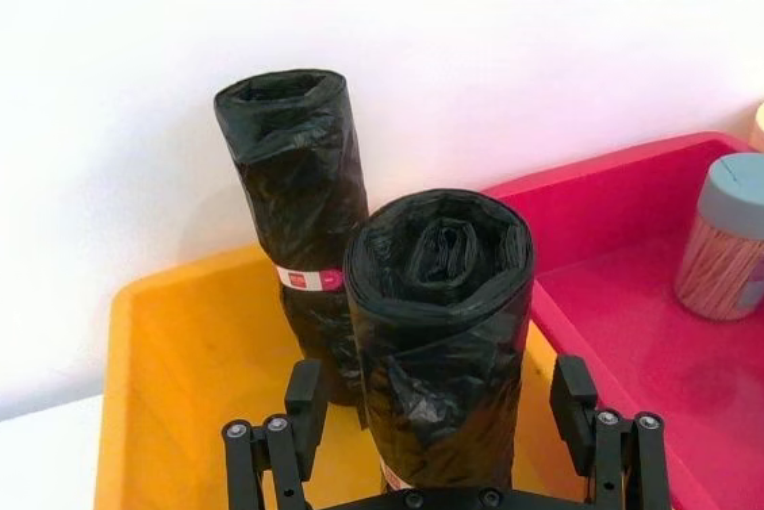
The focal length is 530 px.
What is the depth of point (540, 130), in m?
0.303
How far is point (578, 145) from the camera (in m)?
0.320
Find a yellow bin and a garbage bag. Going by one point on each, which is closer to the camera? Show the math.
Yellow bin: pixel (168, 406), depth ≈ 26.4 cm
Garbage bag: pixel (442, 337), depth ≈ 10.2 cm
Depths: 10.2 < 26.4
Answer: garbage bag
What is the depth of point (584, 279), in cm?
34.3
